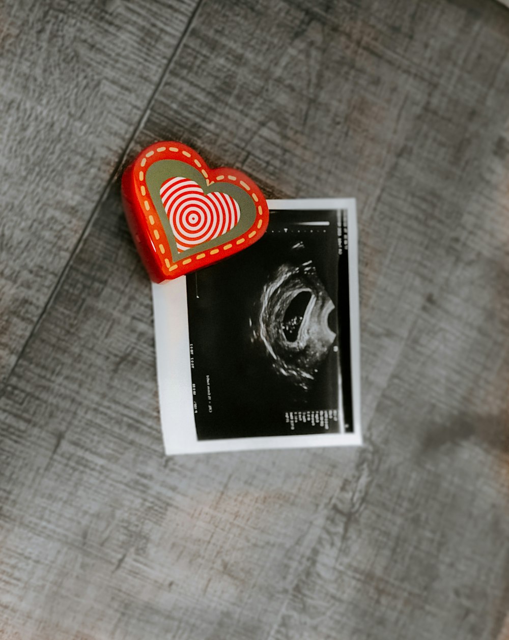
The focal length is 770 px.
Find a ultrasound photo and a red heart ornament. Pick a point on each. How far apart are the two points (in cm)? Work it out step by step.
Ultrasound photo: at (274, 332), depth: about 34.0 cm
Red heart ornament: at (188, 210), depth: about 31.3 cm
Difference in the image plane: about 6.2 cm
Depth difference = 34.0 - 31.3 = 2.7 cm
Distance = sqrt(difference in the image plane^2 + depth difference^2) = sqrt(6.2^2 + 2.7^2) = 6.8 cm
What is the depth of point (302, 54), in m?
0.333
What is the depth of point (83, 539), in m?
0.334
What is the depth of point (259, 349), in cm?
33.9
